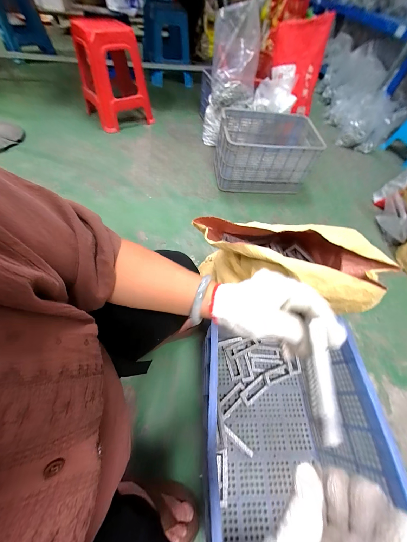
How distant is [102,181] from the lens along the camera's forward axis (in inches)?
49.14

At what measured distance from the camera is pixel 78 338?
19.1cm

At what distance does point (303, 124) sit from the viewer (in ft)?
3.87

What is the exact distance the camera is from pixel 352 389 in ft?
1.57

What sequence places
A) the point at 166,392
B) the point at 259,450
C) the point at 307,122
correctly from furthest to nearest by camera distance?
the point at 307,122 → the point at 166,392 → the point at 259,450

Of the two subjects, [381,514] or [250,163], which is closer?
[381,514]

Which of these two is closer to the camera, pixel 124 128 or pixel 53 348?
pixel 53 348

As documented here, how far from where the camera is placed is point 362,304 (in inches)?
13.61

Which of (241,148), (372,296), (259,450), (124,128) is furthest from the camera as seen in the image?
(124,128)

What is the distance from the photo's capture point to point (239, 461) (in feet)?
1.86

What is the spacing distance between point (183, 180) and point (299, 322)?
3.977ft

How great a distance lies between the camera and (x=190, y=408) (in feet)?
2.12

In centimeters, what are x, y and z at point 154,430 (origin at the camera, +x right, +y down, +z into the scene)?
(-14.6, 47.8, 60.3)

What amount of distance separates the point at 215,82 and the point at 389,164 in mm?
1444

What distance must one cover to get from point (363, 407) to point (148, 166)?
4.767 ft

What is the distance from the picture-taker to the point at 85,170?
1.31m

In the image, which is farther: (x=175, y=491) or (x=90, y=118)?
(x=90, y=118)

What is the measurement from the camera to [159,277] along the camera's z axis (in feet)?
0.85

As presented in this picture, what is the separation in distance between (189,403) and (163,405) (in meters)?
0.09

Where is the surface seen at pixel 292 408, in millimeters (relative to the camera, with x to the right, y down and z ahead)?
(286, 443, 646)

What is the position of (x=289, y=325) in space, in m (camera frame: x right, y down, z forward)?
(0.091, 0.058, 0.214)

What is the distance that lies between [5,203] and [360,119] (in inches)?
94.80

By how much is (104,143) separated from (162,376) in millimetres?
1578
